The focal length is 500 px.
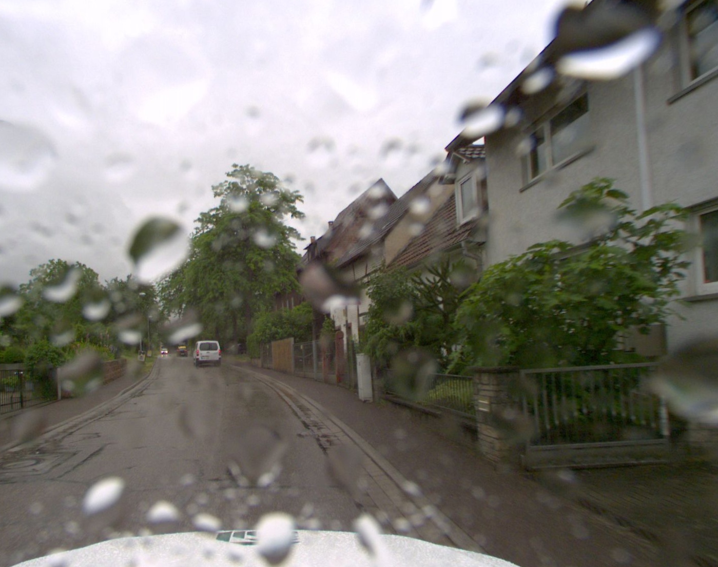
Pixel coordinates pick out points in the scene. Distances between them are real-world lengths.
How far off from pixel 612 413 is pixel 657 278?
5.12 ft

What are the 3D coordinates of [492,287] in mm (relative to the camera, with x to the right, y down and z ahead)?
(1441, 81, 6201)

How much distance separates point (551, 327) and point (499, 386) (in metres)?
1.54

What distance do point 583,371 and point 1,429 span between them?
9774mm

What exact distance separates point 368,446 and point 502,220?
22.8ft

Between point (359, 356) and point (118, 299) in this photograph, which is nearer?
point (359, 356)

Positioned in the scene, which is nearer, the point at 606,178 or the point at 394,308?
the point at 606,178

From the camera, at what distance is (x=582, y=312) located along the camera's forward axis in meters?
5.78

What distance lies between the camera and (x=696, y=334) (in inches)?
293

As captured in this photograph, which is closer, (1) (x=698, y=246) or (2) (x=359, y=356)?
(1) (x=698, y=246)

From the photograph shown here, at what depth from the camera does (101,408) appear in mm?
11591

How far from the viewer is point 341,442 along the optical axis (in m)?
7.29

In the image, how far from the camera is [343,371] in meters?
16.1

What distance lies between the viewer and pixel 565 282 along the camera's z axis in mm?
6181

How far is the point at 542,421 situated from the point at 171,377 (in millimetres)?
19705

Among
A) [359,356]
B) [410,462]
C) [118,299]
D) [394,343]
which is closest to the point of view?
[410,462]

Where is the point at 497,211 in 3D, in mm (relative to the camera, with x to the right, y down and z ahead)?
(2885, -1507, 12297)

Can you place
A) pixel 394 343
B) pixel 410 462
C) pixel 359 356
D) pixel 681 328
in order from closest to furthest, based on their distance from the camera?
pixel 410 462 → pixel 681 328 → pixel 394 343 → pixel 359 356

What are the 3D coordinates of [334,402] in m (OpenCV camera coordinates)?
(-0.63, 2.72, 11.42)

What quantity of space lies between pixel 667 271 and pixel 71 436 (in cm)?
949

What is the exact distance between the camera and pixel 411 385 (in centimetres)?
1015

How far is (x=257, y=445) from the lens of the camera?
6.83 metres

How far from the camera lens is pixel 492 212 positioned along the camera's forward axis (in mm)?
12482
